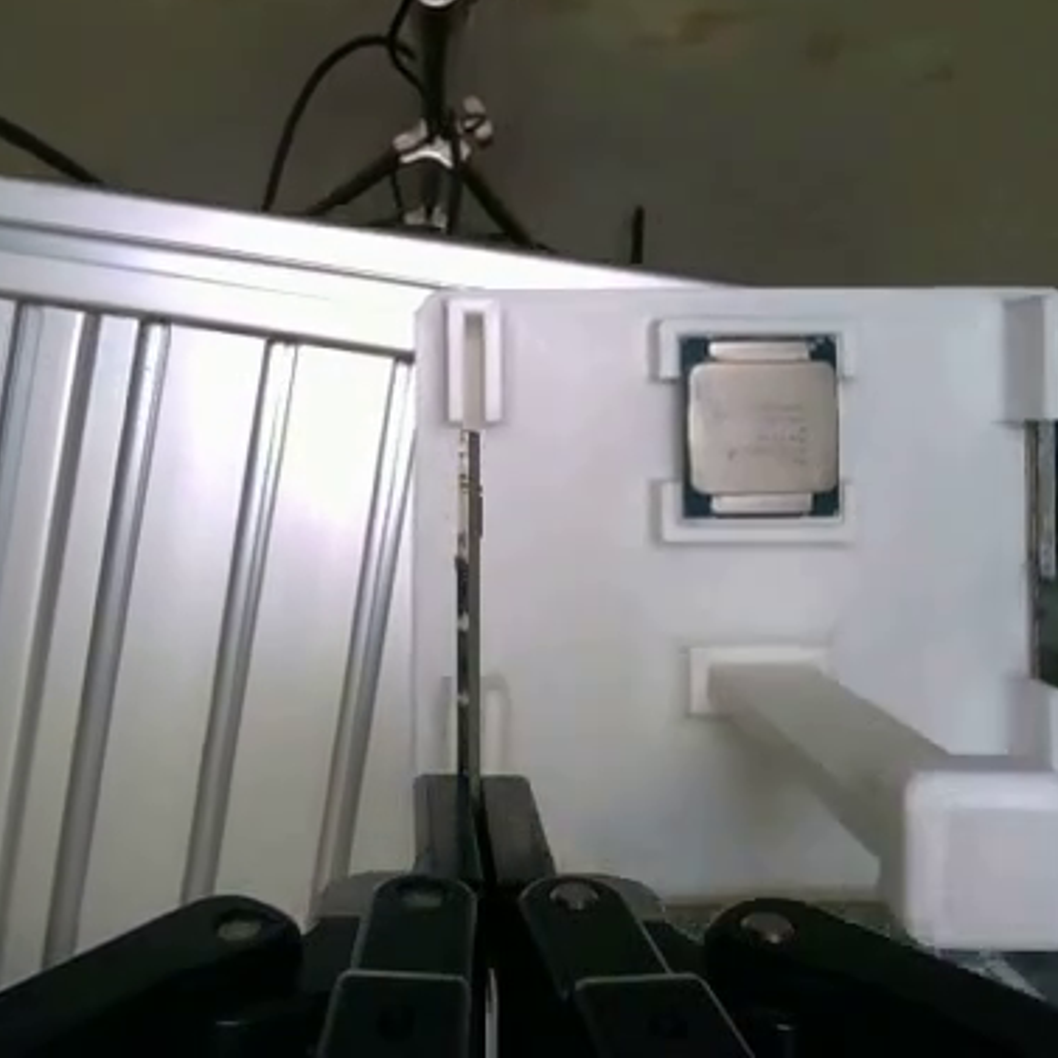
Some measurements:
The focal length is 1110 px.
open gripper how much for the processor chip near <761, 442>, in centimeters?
~4.3 cm.
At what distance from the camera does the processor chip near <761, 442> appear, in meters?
~0.314 m.
